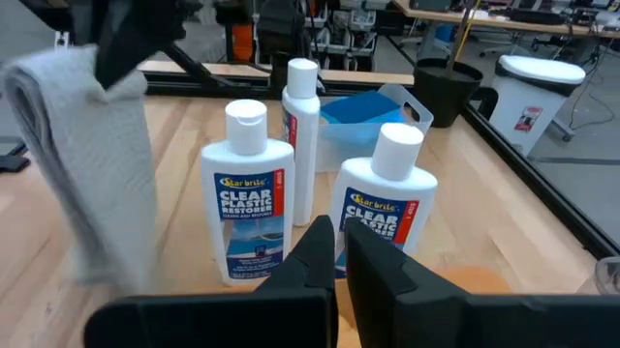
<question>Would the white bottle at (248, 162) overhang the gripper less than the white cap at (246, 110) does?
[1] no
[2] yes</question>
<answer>1</answer>
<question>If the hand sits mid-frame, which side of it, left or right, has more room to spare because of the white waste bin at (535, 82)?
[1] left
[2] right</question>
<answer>1</answer>
